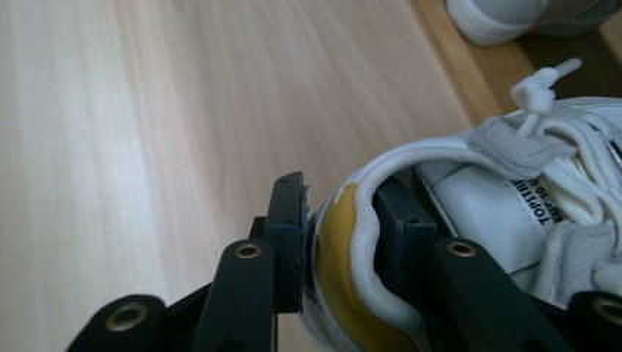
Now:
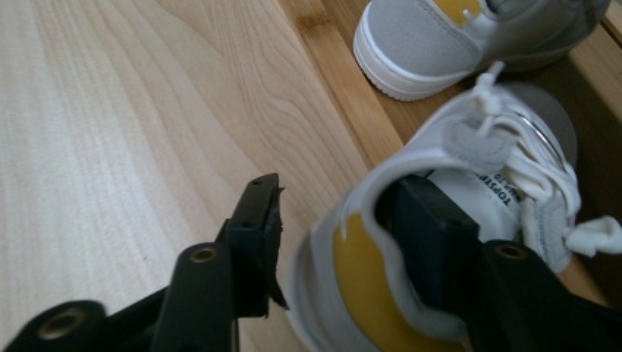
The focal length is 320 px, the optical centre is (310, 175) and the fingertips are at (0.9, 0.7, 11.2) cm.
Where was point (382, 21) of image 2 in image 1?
out of view
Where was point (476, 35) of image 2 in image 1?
out of view
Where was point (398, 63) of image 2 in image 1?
[481, 7]
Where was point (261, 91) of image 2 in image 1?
[382, 27]
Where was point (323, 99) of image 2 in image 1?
[422, 37]
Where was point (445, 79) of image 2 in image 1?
[511, 29]
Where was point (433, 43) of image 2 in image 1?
out of view
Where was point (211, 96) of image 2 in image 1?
[351, 27]
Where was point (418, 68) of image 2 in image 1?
[496, 12]
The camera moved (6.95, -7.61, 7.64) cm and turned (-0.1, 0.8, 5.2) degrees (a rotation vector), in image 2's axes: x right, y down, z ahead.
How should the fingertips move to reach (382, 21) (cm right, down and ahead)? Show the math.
In image 1: out of view, so can't triangulate
Estimated depth ≈ 16.3 cm
Right of the camera = (x - centre x) × depth / focal length = (382 - 310) × 16.3 / 320 = 3.7 cm
Down from the camera = (y - centre y) × depth / focal length = (21 - 175) × 16.3 / 320 = -7.8 cm
From the fingertips = (right, down, depth) - fingertips = (3.7, -7.8, 16.3) - (0.9, 0.7, 11.2) = (2.8, -8.5, 5.1) cm
If I closed now, would that point be between the fingertips? no
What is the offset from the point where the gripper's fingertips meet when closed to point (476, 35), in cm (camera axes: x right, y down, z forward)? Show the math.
In image 1: out of view, so can't triangulate
Estimated depth ≈ 14.6 cm
Right of the camera = (x - centre x) × depth / focal length = (476 - 310) × 14.6 / 320 = 7.6 cm
Down from the camera = (y - centre y) × depth / focal length = (35 - 175) × 14.6 / 320 = -6.4 cm
From the fingertips = (right, down, depth) - fingertips = (7.6, -6.4, 14.6) - (0.9, 0.7, 11.2) = (6.7, -7.1, 3.4) cm
If I closed now, would that point be between the fingertips? no
